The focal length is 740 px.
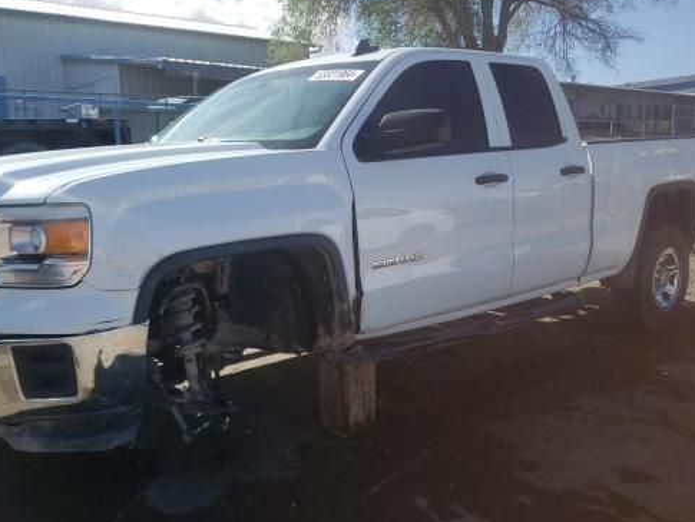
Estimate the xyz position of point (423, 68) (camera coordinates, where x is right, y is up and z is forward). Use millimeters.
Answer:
(437, 1113, 4281)

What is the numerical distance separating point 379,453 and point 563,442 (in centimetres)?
103

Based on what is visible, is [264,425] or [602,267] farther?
[602,267]

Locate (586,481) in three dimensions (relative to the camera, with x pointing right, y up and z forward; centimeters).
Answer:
(116, -107, 367)

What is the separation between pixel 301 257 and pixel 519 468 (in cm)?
154

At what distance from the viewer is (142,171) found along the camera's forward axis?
299cm

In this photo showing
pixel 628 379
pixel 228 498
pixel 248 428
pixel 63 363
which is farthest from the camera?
pixel 628 379

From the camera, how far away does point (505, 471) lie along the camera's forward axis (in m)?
3.77

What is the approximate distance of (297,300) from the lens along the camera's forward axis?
375 cm

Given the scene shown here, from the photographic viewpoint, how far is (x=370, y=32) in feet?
70.6

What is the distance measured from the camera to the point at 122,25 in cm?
2825

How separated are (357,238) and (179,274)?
895mm

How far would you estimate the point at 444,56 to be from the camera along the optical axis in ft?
14.6

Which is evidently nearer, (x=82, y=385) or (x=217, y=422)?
(x=82, y=385)

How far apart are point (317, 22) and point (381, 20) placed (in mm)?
1914

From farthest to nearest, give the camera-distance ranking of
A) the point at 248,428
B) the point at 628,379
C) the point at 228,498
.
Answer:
the point at 628,379
the point at 248,428
the point at 228,498

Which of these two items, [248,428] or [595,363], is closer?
[248,428]

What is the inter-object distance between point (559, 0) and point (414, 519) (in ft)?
69.3

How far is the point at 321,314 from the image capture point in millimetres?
3677

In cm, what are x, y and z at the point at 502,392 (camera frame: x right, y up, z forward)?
(101, -86, 491)

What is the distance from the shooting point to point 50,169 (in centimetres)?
303

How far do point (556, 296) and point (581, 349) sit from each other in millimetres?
789

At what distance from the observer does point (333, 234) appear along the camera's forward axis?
3.53 m
